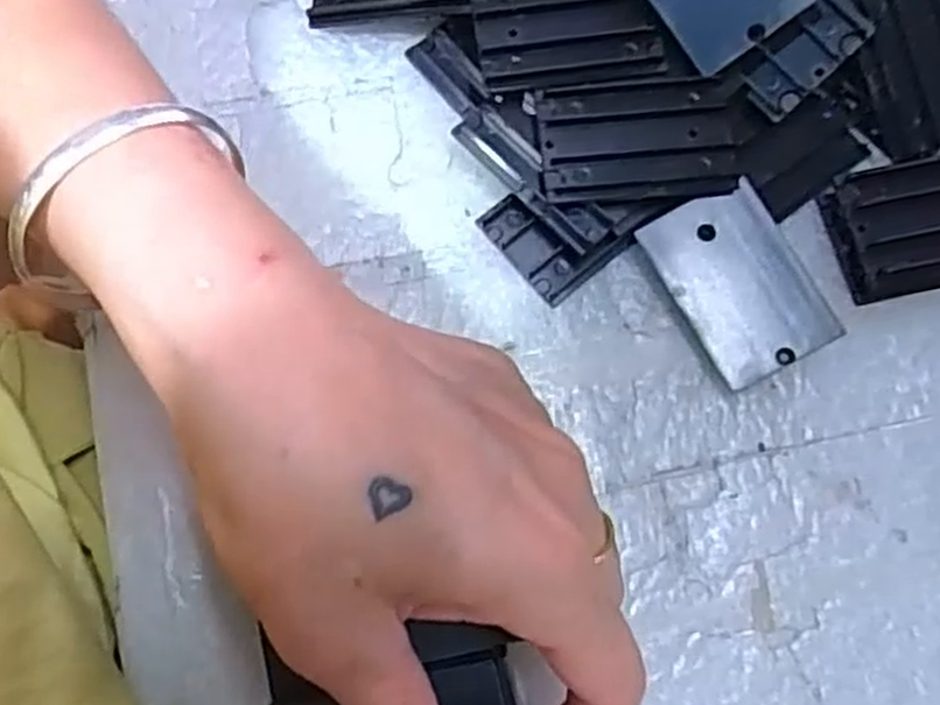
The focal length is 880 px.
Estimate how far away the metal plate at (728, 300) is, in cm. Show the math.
Endpoints: (687, 203), (789, 367)
True size: about 5.6 cm
Apparent size = sqrt((789 - 687)^2 + (367 - 203)^2) = 193 px
Depth = focal length * true size / apparent size = 880 * 5.6 / 193 = 25.5 cm
